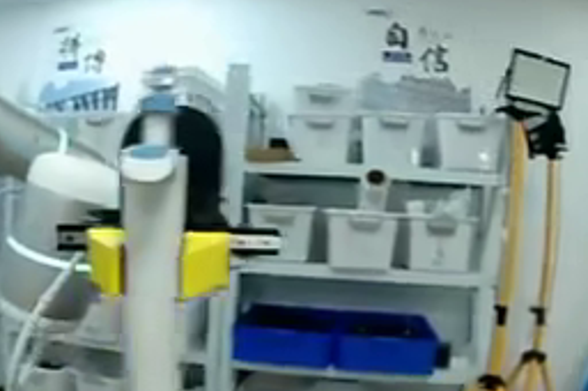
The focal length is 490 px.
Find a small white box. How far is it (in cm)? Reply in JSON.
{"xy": [318, 134], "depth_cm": 205.2}
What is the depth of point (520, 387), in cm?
217.5
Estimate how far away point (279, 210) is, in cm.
200.7
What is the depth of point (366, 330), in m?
2.183
